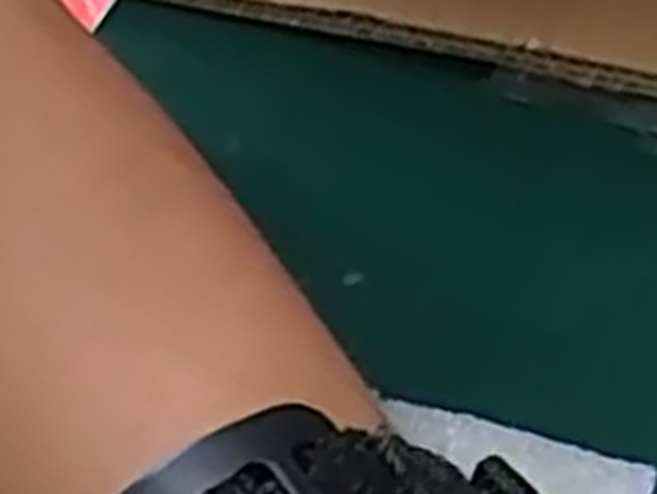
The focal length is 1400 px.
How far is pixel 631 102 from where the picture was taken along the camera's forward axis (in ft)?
0.965

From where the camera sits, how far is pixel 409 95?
30.7 cm

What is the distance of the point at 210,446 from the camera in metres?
0.152

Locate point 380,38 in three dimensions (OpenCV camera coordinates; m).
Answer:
(0.011, -0.045, 0.303)

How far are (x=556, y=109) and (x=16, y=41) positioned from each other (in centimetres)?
12.7

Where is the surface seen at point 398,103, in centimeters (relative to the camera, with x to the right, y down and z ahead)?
(1.6, -3.2, 31.0)

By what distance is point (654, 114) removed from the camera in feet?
0.963

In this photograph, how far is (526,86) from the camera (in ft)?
0.969

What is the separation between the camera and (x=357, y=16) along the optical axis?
300mm

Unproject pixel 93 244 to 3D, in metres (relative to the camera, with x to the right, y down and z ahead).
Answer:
(-0.031, 0.000, 0.184)

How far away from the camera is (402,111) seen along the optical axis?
31.1 centimetres

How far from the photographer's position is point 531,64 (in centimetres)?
29.8

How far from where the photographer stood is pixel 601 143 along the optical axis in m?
0.295

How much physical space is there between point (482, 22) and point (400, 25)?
0.058 feet
